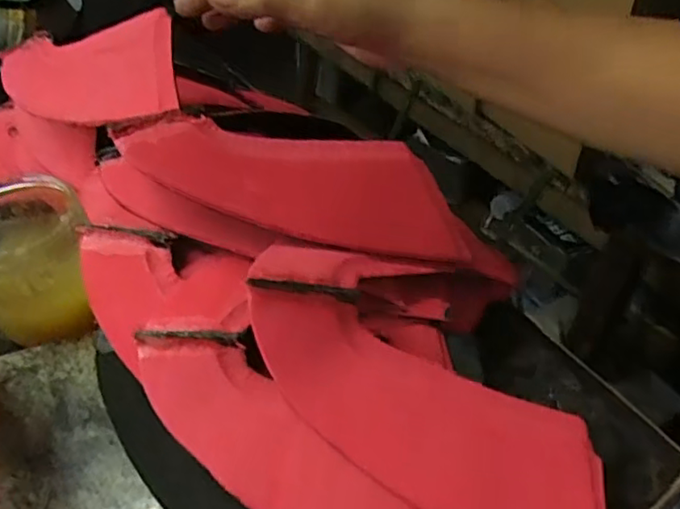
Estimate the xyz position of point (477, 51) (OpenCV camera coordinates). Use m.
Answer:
(0.075, -0.111, 0.340)

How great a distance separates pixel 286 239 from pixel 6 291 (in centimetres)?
16.6

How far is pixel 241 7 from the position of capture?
12.44 inches

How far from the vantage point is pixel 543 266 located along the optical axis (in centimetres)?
93.6

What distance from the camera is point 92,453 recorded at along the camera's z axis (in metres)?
0.316

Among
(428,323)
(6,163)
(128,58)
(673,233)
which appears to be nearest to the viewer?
(428,323)

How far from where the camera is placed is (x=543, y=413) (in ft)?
0.967

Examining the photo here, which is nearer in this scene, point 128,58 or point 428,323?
point 428,323

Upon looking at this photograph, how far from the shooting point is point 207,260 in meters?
0.319

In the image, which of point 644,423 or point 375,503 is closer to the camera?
point 375,503

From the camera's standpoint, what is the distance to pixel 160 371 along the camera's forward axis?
0.280 metres

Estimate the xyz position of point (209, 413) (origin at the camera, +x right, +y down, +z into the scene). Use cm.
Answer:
(-5.8, 7.0, 27.6)

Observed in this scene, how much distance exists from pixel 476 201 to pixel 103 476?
95.1 cm

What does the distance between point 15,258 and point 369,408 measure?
20.4 cm

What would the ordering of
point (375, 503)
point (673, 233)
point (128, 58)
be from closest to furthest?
point (375, 503) → point (128, 58) → point (673, 233)

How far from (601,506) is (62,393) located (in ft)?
0.923

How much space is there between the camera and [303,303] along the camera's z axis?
0.276 metres

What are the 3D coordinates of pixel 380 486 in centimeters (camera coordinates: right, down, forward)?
(1.7, 10.0, 27.0)

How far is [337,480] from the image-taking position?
0.882 feet

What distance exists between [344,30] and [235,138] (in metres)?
0.083

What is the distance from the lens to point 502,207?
1109 millimetres

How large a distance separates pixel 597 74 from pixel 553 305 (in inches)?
25.16

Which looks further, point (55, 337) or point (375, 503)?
point (55, 337)
